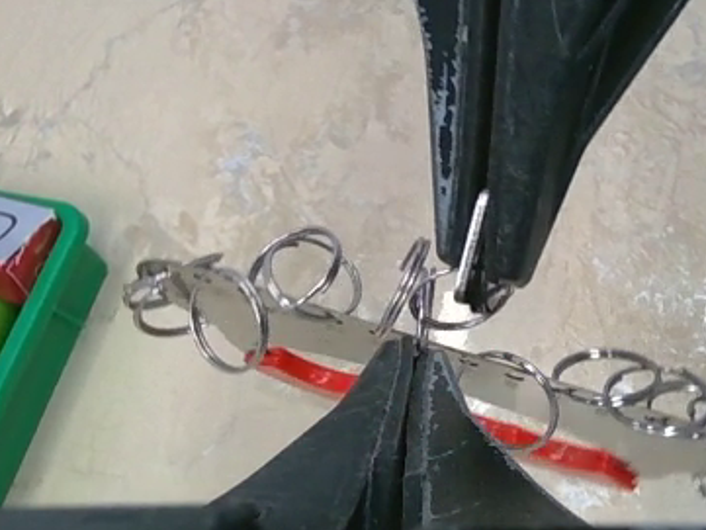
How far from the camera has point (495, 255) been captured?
125 millimetres

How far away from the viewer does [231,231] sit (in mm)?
532

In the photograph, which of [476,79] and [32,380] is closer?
[476,79]

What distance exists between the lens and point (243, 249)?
0.523 m

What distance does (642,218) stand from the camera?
18.29 inches

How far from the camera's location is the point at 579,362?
43.7cm

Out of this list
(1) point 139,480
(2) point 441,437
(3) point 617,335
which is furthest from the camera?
(1) point 139,480

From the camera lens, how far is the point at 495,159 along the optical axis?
0.378 ft

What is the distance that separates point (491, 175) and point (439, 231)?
0.053 feet

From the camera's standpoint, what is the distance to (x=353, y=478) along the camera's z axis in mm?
85

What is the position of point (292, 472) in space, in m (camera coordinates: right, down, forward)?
(-0.006, 0.023, 0.088)

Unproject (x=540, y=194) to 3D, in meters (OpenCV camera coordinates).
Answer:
(0.029, -0.011, 0.117)

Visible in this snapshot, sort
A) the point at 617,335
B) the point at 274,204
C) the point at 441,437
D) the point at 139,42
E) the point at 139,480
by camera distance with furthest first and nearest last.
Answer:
the point at 139,42, the point at 274,204, the point at 139,480, the point at 617,335, the point at 441,437

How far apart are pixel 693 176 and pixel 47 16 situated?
52.9cm

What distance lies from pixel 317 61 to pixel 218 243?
15.8cm

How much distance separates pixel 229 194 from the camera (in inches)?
21.42

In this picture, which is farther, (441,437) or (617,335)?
(617,335)

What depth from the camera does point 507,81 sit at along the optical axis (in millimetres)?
106

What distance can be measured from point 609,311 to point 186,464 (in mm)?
268

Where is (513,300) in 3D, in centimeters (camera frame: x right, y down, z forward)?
(9.9, 2.1, 46.3)

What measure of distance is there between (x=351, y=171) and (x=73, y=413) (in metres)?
0.234

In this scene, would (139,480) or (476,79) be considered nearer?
(476,79)

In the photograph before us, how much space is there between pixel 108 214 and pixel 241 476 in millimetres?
216
